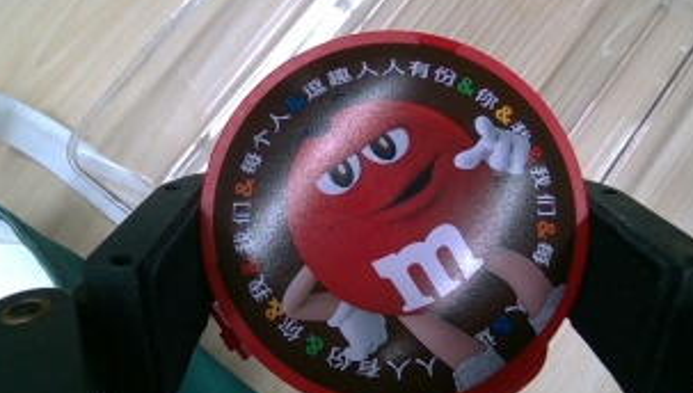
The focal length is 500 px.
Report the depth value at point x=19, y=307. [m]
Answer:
0.070
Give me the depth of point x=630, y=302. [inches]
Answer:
3.1
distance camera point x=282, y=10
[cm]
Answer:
26.7
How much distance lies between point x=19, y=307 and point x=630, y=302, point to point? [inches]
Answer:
3.6
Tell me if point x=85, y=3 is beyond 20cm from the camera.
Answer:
Yep
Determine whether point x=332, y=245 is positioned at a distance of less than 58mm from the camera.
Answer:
Nope
